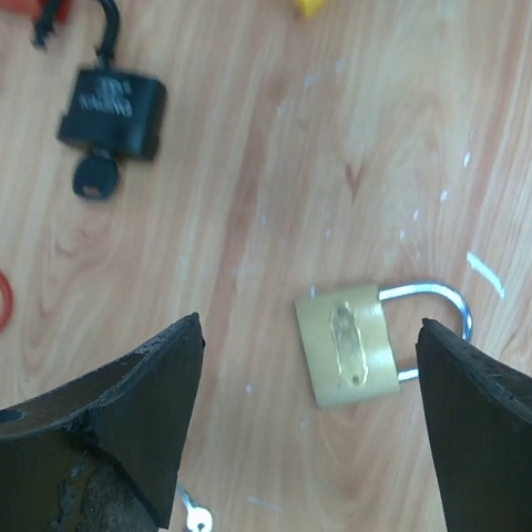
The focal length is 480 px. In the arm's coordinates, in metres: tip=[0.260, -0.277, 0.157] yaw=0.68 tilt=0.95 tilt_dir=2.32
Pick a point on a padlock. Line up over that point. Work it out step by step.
Padlock: at (356, 376)
Spot straight below the gripper: (331, 312)
Gap right in the picture ~ 0.015 m
Gap up in the picture ~ -0.037 m
Picture right, in the arm's axes = (cos(yaw), sin(yaw)) = (cos(0.68), sin(0.68)) = (0.778, 0.629)
Picture up, in the arm's axes = (-sin(yaw), cos(yaw)) = (-0.629, 0.778)
Move = gap right * picture right + gap up * picture up = 0.015 * (0.778, 0.629) + (-0.037) * (-0.629, 0.778) = (0.035, -0.019) m
Goal = tip + move = (0.260, -0.277) + (0.035, -0.019) = (0.295, -0.296) m
Length of the move = sqrt(0.035**2 + (-0.019)**2) = 0.040 m
Already lined up (within 0.02 m)? 0.040 >= 0.02, so no
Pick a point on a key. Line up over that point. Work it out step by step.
Key: at (196, 510)
Spot straight below the gripper: (331, 312)
Gap right in the picture ~ -0.082 m
Gap up in the picture ~ -0.124 m
Picture right, in the arm's axes = (cos(yaw), sin(yaw)) = (cos(0.68), sin(0.68)) = (0.778, 0.629)
Picture up, in the arm's axes = (-sin(yaw), cos(yaw)) = (-0.629, 0.778)
Move = gap right * picture right + gap up * picture up = -0.082 * (0.778, 0.629) + (-0.124) * (-0.629, 0.778) = (0.014, -0.148) m
Goal = tip + move = (0.260, -0.277) + (0.014, -0.148) = (0.274, -0.425) m
Length of the move = sqrt(0.014**2 + (-0.148)**2) = 0.149 m
Already lined up (within 0.02 m)? 0.149 >= 0.02, so no
